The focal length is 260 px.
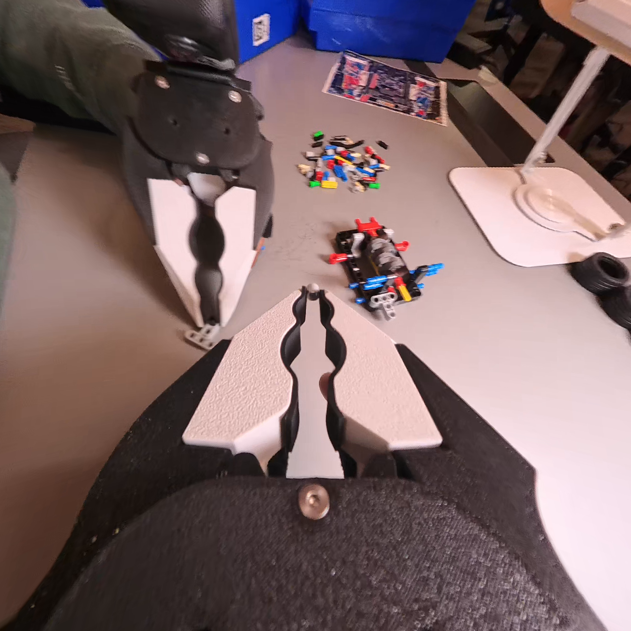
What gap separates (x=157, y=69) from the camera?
0.15m

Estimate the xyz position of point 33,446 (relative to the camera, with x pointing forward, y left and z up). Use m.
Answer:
(0.161, 0.171, -0.080)

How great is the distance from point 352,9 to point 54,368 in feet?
2.12

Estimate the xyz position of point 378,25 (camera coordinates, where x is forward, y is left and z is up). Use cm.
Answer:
(46.3, -11.1, 50.6)

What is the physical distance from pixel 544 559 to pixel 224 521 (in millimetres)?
56

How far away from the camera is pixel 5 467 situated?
0.15 meters

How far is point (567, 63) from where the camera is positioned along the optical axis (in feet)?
4.58

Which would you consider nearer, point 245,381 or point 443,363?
point 245,381

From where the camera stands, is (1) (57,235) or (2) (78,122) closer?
(1) (57,235)

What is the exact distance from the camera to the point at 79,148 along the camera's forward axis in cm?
28.3

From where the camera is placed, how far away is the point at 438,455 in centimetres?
6.1

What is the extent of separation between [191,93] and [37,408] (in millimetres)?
219

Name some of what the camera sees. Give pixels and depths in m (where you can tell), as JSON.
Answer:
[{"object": "partly built chassis", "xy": [379, 266], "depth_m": 0.239}, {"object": "small grey round-ended pin", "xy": [312, 287]}, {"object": "instruction sheet", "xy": [385, 88], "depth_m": 0.451}]

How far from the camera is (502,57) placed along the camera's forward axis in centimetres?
214.1

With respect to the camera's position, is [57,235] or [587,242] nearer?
[57,235]

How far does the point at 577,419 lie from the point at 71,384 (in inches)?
15.14

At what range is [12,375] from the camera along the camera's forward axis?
177 mm

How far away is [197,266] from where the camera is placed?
184mm
